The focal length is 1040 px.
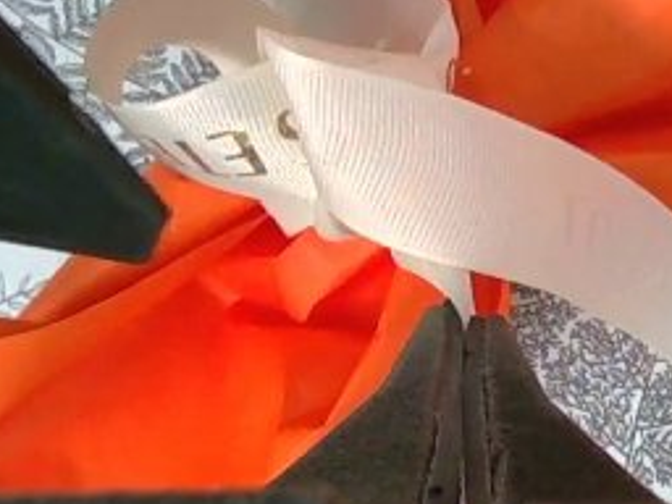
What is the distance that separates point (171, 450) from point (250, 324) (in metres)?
0.03

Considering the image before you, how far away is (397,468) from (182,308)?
0.15 metres

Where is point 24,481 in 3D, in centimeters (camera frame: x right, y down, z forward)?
(-6.0, 4.5, 21.6)

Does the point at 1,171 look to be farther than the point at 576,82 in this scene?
No

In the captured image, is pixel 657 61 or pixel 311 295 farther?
pixel 311 295

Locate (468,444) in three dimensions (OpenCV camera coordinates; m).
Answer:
(0.012, 0.018, 0.095)

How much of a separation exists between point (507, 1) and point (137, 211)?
0.08m

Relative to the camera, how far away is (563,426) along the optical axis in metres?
0.10

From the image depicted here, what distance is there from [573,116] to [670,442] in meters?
0.09

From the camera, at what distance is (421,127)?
0.15 meters

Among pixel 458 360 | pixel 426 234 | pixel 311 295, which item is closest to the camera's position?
pixel 458 360

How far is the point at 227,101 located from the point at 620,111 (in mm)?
77

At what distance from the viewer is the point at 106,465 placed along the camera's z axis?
8.56 inches

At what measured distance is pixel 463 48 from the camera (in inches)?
7.93

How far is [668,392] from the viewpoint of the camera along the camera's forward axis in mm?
235

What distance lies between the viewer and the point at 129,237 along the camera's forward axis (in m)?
0.18

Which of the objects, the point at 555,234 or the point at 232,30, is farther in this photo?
the point at 232,30

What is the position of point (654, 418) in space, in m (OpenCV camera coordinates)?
(0.075, 0.039, 0.237)

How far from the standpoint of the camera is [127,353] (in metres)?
0.22

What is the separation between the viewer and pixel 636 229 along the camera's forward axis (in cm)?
17.5

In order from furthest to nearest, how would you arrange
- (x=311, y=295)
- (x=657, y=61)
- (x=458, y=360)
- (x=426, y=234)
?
(x=311, y=295) > (x=657, y=61) > (x=426, y=234) > (x=458, y=360)

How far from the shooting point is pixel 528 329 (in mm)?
247

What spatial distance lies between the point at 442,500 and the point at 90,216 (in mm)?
109
